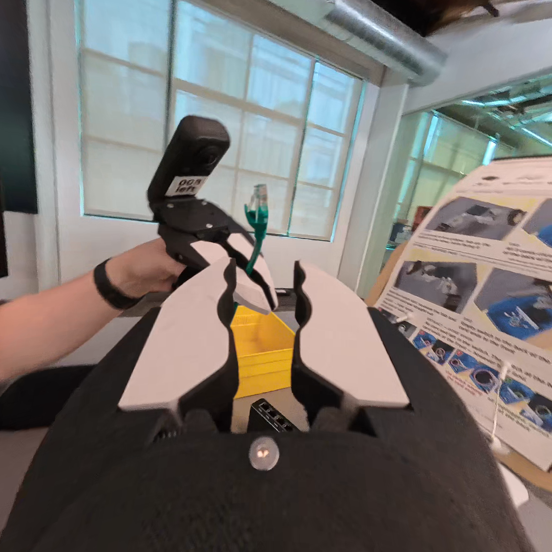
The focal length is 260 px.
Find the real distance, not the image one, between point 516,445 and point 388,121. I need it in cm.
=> about 370.8 cm
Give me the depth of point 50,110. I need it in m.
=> about 2.055 m
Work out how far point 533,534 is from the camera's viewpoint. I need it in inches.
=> about 13.6 in
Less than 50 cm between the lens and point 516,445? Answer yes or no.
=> yes
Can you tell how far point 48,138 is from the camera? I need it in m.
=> about 2.088 m
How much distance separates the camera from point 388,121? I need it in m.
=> about 3.169 m
